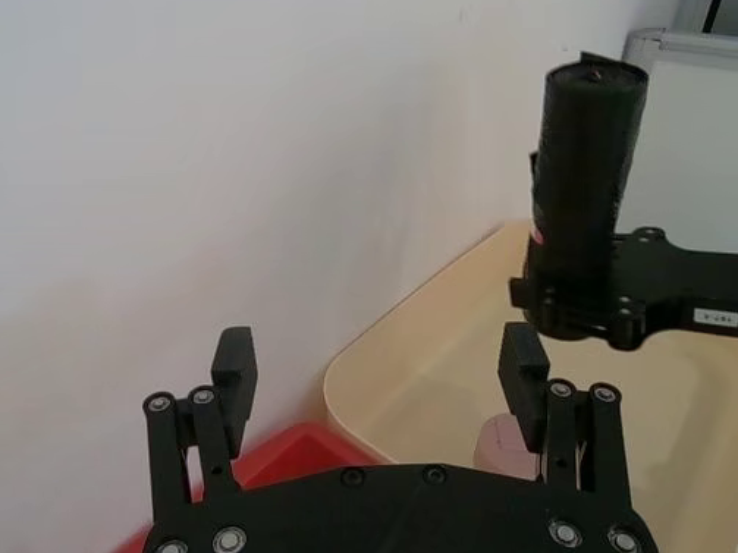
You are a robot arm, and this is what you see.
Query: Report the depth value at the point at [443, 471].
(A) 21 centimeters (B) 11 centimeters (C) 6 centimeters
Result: B
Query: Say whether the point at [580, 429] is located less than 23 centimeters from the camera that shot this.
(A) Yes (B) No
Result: A
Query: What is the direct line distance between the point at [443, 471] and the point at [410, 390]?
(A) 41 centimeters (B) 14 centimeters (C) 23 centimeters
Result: A
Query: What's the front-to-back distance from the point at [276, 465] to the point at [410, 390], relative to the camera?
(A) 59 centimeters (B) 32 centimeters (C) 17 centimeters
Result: C
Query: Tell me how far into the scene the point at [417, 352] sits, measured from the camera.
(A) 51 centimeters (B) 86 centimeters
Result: A
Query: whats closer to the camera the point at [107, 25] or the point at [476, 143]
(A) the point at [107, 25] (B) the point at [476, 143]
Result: A
